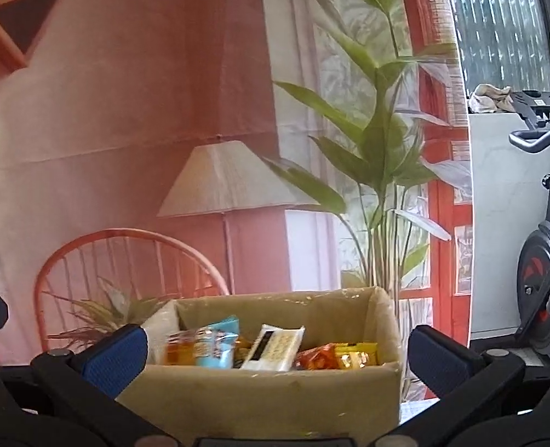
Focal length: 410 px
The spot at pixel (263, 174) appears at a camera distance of 72.9 cm.
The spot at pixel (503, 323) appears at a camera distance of 169.2 cm.
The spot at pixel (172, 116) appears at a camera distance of 69.4 cm.
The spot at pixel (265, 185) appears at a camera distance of 73.3 cm.
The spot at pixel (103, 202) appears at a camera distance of 70.3 cm.
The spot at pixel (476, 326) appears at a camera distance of 172.9 cm.
